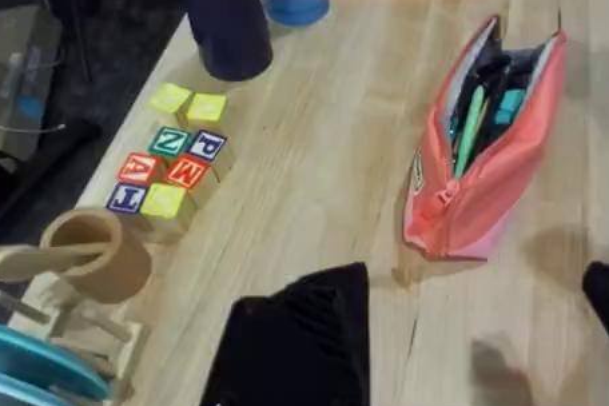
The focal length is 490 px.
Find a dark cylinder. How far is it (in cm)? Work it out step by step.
Location: (226, 16)
Edge pixels: (197, 41), (266, 27)
Span in pixels = √((266 - 197)² + (41 - 27)²) = 70 px
Real span ≈ 6.9 cm
Distance = focal length × real span / span in pixels = 490 × 6.9 / 70 = 48.3 cm
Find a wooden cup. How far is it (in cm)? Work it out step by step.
Location: (110, 278)
Edge pixels: (61, 215), (133, 294)
Span in pixels = √((133 - 61)² + (294 - 215)²) = 107 px
Real span ≈ 7.9 cm
Distance = focal length × real span / span in pixels = 490 × 7.9 / 107 = 36.2 cm
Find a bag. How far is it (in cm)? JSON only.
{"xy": [457, 211], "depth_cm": 35.5}
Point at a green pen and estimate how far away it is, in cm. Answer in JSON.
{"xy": [469, 134], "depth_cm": 42.6}
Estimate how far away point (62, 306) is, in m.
0.381
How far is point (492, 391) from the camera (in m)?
0.364
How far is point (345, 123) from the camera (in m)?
0.483
